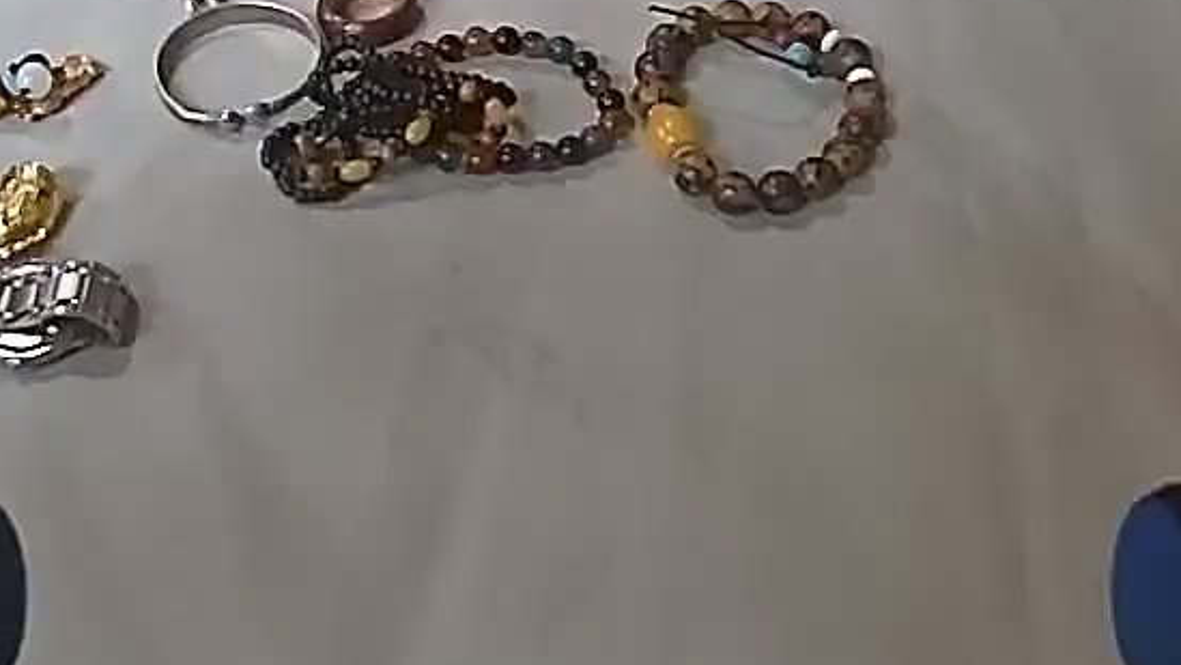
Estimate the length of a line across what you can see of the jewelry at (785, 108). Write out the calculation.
True size ≈ 6.9 cm
Opposite edges: (637, 108), (887, 108)
Size in pixels = 887 - 637 = 250 px
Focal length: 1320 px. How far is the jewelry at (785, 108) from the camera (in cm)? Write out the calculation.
Depth = focal length × true size / size in pixels = 1320 × 6.9 / 250 = 36.4 cm
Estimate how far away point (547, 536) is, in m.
0.27
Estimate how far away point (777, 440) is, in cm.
28.9
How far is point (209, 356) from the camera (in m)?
0.30
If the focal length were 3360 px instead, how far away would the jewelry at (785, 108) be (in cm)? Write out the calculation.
Depth = focal length × true size / size in pixels = 3360 × 6.9 / 250 = 92.7 cm
